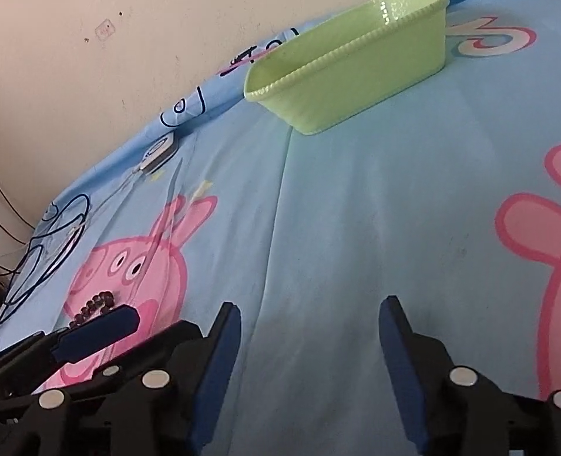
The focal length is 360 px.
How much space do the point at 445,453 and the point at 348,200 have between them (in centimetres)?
14.5

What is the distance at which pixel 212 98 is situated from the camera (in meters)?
0.45

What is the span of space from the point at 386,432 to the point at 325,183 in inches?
5.89

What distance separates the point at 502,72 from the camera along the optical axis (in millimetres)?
193

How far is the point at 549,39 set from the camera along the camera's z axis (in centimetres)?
18.6

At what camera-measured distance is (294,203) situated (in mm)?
220

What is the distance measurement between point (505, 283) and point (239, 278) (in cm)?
13.5

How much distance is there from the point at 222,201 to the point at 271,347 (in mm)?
150

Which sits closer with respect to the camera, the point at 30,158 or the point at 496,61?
the point at 496,61

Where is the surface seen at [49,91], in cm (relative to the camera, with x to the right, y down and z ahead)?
(-41.4, -23.7, 51.2)

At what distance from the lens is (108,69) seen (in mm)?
482

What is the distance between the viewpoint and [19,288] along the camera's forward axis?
51.9 centimetres

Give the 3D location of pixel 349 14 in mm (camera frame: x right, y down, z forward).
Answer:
(71, -231, 337)

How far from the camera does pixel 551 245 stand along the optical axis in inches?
4.15

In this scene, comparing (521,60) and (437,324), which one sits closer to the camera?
(437,324)

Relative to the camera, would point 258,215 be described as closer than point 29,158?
Yes

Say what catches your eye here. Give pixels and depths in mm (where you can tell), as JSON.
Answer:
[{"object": "bracelet", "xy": [94, 308]}, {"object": "tray", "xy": [351, 73], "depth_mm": 229}]

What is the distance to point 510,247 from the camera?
0.12 metres
